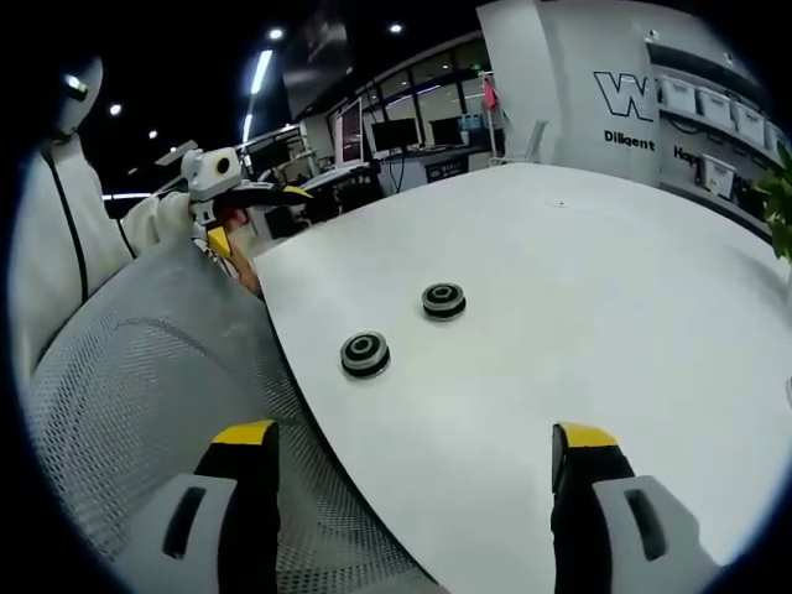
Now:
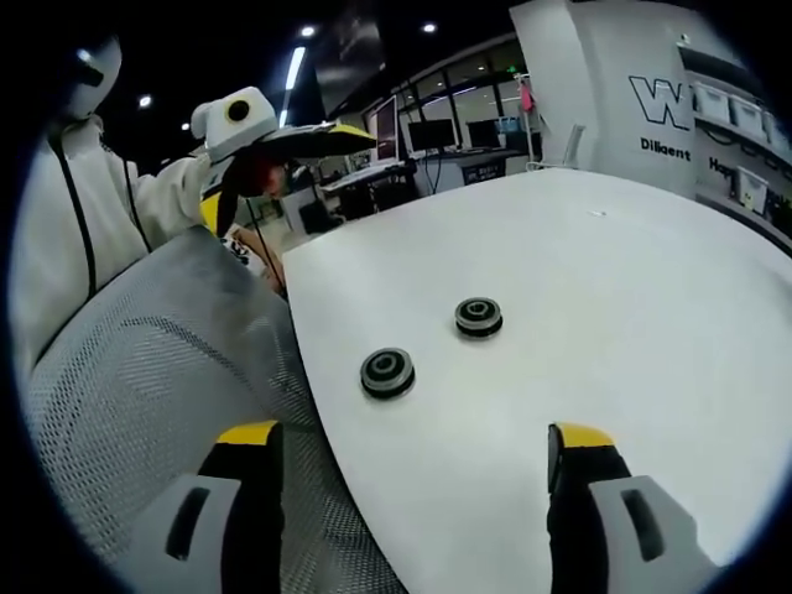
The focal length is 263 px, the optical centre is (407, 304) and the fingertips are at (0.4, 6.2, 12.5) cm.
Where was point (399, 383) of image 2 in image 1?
[375, 362]
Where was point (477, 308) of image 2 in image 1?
[441, 292]
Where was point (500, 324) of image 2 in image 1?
[463, 305]
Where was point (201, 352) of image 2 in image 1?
[192, 347]
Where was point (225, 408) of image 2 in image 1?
[219, 399]
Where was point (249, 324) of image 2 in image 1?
[232, 325]
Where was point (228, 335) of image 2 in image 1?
[215, 334]
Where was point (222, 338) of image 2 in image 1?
[209, 336]
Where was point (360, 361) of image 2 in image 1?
[340, 345]
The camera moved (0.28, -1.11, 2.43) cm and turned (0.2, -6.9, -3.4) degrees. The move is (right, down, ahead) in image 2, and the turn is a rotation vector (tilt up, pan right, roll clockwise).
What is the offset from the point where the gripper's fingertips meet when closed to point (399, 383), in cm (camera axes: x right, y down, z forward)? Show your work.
In image 1: (375, 362)
Lens distortion: small
Without the rotation = (375, 362) rotated by (-0.2, 6.9, 3.4) degrees = (403, 361)
Shift in y = 361 - 383 = -22 px
Pixels from centre = 361 - 304 = 57 px
Depth = (focal length * move down - pixels from centre * move ahead) / shift = (263 * (-1.11) - 57 * 2.43) / (-22) = (-291.93 - 138.51) / (-22) = -430.44 / (-22) = 19.6 cm
Right of the camera ≈ -0.7 cm
Down from the camera ≈ 6.1 cm
From the fingertips = (right, down, depth) - fingertips = (-0.7, 6.1, 19.6) - (0.4, 6.2, 12.5) = (-1.1, -0.1, 7.1) cm
Is that point where the fingertips would close? no
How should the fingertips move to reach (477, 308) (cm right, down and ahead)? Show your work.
In image 1: (441, 292)
Lens distortion: small
Without the rotation = (441, 292) rotated by (-0.2, 6.9, 3.4) degrees = (474, 296)
Shift in y = 296 - 308 = -12 px
Pixels from centre = 296 - 304 = -8 px
Depth = (focal length * move down - pixels from centre * move ahead) / shift = (263 * (-1.11) - (-8) * 2.43) / (-12) = (-291.93 - (-19.44)) / (-12) = -272.49 / (-12) = 22.7 cm
Right of the camera = (x - centre x) * depth / focal length = (477 - 407) * 22.7 / 263 = 6.0 cm
Down from the camera = (y - centre y) * depth / focal length = (308 - 304) * 22.7 / 263 = 0.3 cm
From the fingertips = (right, down, depth) - fingertips = (6.0, 0.3, 22.7) - (0.4, 6.2, 12.5) = (5.6, -5.9, 10.2) cm
Is that point where the fingertips would close? no
